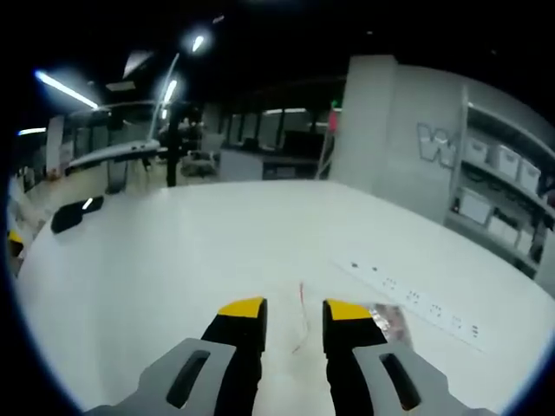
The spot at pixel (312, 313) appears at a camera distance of 0.169 m.
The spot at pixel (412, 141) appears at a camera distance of 1.874 m.
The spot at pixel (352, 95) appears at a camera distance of 2.092 m.
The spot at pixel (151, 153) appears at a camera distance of 0.367 m.
